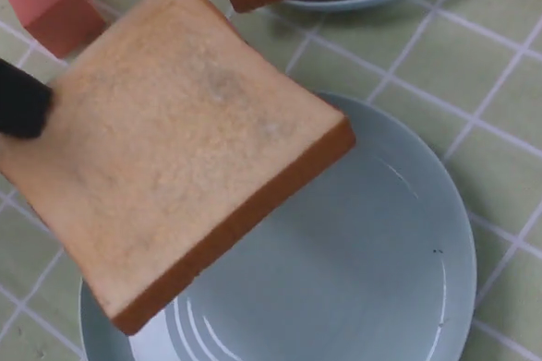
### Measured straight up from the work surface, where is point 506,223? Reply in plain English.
It's 0.000m up.

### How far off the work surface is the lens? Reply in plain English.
It's 0.368m up.

